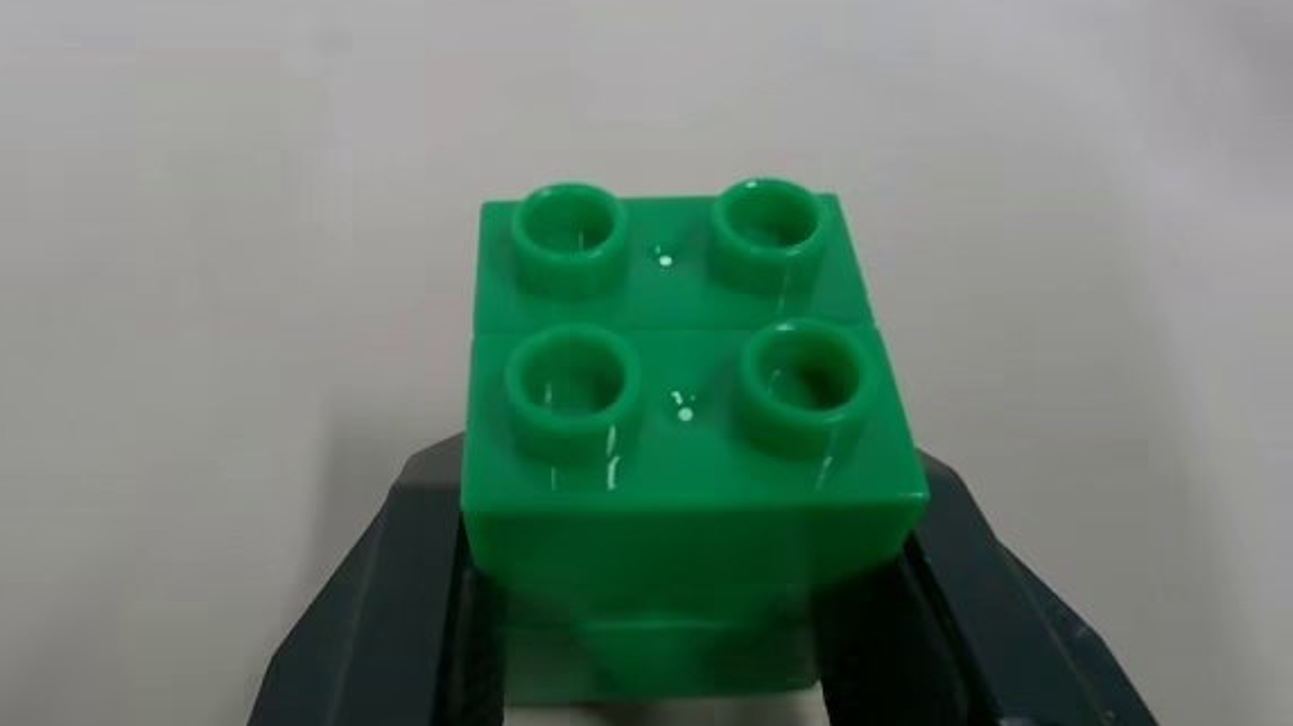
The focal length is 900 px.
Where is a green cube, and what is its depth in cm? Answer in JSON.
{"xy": [692, 460], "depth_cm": 6.7}
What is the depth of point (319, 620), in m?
0.07
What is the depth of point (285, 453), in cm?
12.5
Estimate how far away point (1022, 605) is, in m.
0.06
